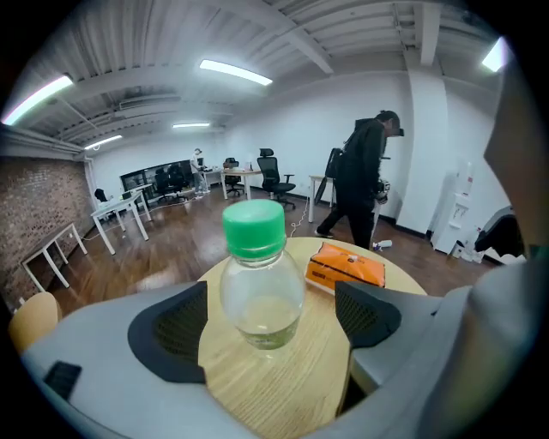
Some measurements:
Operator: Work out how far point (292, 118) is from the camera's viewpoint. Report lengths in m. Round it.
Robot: approximately 2.54 m
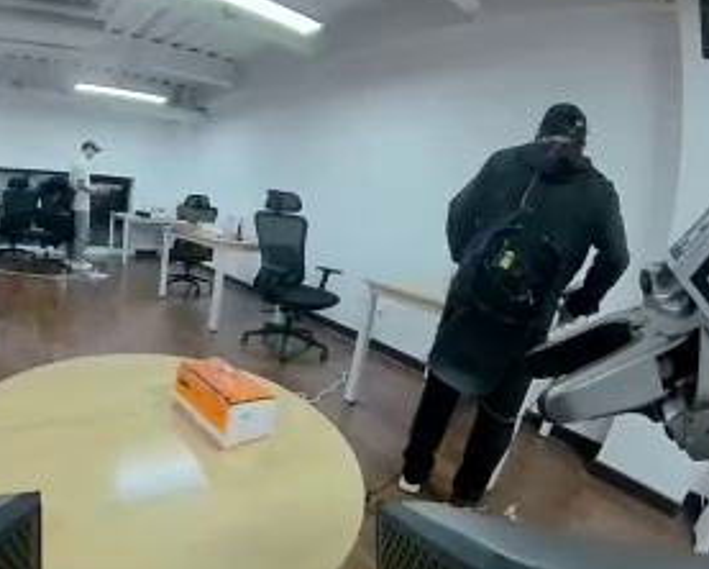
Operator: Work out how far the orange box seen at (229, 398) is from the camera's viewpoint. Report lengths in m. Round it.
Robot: approximately 0.48 m
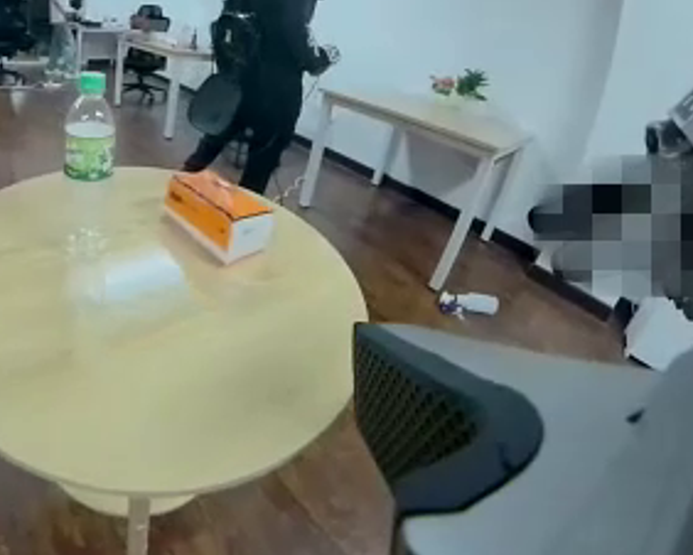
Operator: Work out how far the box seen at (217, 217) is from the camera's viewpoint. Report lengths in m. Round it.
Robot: approximately 0.47 m
